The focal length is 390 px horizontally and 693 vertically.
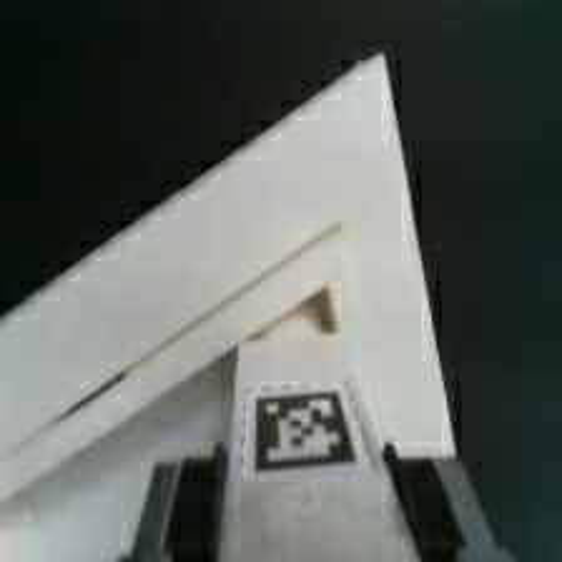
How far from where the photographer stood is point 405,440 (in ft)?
0.403

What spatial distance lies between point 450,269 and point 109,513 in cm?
13.8

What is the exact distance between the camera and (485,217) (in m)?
0.146

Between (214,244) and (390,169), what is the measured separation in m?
0.051

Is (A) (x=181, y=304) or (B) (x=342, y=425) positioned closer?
(B) (x=342, y=425)

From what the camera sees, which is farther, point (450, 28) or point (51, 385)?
point (450, 28)

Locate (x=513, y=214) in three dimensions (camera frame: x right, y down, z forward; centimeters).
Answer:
(8.4, -1.3, 14.6)

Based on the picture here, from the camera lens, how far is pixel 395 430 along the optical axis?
12.2 cm

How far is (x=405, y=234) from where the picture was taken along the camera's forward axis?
114 mm

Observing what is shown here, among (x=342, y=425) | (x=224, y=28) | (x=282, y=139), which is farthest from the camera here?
(x=224, y=28)

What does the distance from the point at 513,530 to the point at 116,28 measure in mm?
185

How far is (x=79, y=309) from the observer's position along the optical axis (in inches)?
4.46

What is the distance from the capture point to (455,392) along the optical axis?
0.154 metres

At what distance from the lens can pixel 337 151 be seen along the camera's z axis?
11.1 cm

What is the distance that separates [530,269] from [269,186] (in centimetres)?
10.4

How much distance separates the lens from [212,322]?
11.5 cm

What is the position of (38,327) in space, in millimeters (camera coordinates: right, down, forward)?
(-71, 8, 114)

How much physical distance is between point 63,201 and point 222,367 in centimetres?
6.3

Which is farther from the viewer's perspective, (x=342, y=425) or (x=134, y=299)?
(x=134, y=299)

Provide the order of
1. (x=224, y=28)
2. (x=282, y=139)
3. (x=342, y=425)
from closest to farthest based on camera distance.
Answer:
(x=342, y=425) < (x=282, y=139) < (x=224, y=28)

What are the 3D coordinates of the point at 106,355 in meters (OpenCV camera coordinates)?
(-0.052, 0.013, 0.115)

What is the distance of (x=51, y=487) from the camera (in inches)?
5.82
